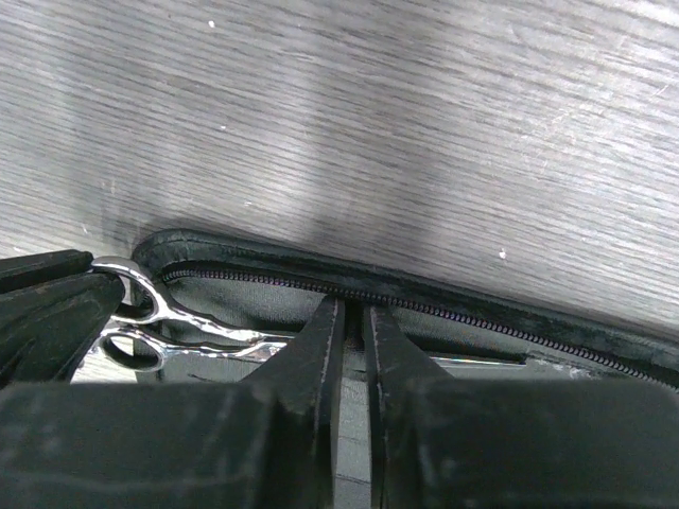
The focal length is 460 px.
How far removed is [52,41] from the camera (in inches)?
4.83

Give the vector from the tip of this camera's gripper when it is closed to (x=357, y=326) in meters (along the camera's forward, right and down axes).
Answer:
(0.001, 0.000, 0.006)

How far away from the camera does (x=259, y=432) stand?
0.04m

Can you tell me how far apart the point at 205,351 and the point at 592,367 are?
0.13 m

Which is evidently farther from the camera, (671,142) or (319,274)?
(319,274)

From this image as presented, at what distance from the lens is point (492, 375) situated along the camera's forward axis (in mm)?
152

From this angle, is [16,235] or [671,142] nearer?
[671,142]

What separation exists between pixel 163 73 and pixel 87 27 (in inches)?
0.81

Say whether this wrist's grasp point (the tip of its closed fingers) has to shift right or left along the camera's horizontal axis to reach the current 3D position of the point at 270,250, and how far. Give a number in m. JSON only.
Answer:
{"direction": "left", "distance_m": 0.028}

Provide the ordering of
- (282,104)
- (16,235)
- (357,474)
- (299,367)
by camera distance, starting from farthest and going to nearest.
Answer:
(357,474), (16,235), (282,104), (299,367)

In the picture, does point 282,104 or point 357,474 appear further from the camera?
point 357,474

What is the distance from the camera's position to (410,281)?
14.4 centimetres

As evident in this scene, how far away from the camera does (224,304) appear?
0.16 m

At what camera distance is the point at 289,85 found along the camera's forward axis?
117mm

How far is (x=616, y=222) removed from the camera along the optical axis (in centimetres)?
12.1

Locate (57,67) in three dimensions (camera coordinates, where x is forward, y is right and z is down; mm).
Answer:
(126, -75, -50)

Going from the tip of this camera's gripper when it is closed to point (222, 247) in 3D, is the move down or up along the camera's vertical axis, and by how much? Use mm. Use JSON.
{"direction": "up", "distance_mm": 20}

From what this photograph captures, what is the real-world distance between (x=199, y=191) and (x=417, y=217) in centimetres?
6.6

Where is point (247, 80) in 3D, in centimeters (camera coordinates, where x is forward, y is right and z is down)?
(11.9, -2.3, -4.5)

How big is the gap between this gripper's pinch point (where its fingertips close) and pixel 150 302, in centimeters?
6.9

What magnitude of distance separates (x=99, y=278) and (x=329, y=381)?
86 mm

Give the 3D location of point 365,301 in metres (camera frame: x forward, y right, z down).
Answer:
(0.144, 0.008, 0.015)

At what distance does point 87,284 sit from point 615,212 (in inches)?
5.88

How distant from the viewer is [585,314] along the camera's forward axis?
0.14 meters

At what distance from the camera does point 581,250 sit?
0.13 metres

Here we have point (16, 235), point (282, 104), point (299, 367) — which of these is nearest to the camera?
point (299, 367)

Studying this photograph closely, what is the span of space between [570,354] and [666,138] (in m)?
0.07
